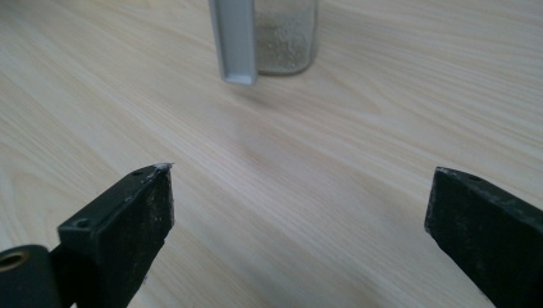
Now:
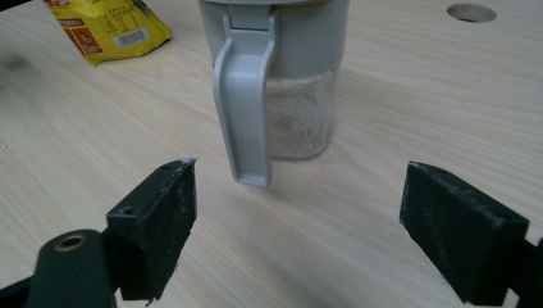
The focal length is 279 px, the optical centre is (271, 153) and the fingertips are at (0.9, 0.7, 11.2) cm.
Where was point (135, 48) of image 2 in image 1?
out of view
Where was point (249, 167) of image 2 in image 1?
[236, 68]
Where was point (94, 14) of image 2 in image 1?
out of view
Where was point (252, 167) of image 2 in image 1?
[239, 68]
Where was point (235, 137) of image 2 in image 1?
[224, 37]
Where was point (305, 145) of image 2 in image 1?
[289, 59]
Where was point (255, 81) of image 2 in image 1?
out of view
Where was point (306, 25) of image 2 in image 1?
out of view
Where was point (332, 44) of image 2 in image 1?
out of view
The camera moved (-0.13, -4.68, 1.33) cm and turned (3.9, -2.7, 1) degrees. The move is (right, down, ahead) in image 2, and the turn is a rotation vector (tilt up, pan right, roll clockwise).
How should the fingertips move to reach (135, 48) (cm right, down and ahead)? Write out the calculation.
Same point in image 1: out of view, so can't triangulate
Depth by eye ≈ 29.0 cm
Right of the camera = (x − centre x) × depth / focal length = (135 − 271) × 29.0 / 279 = -14.1 cm
Down from the camera = (y − centre y) × depth / focal length = (48 − 153) × 29.0 / 279 = -10.9 cm
From the fingertips = (right, down, depth) − fingertips = (-14.1, -10.9, 29.0) − (0.9, 0.7, 11.2) = (-15.0, -11.6, 17.8) cm
Between the fingers? no
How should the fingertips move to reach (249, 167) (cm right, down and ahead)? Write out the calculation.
Same point in image 1: (236, 68)
Lens distortion: small
With the camera's turn undone = (236, 68) rotated by (-3.9, 2.7, -1) degrees = (249, 89)
Disparity in y = 89 − 167 = -78 px
Pixels from centre = 89 − 153 = -64 px
Depth = (focal length × move down − pixels from centre × move ahead) / disparity = (279 × (-4.68) − (-64) × 1.33) / (-78) = (-1305.72 − (-85.12)) / (-78) = -1220.6 / (-78) = 15.6 cm
Right of the camera = (x − centre x) × depth / focal length = (249 − 271) × 15.6 / 279 = -1.2 cm
Down from the camera = (y − centre y) × depth / focal length = (167 − 153) × 15.6 / 279 = 0.8 cm
From the fingertips = (right, down, depth) − fingertips = (-1.2, 0.8, 15.6) − (0.9, 0.7, 11.2) = (-2.1, 0.1, 4.4) cm
Between the fingers? no
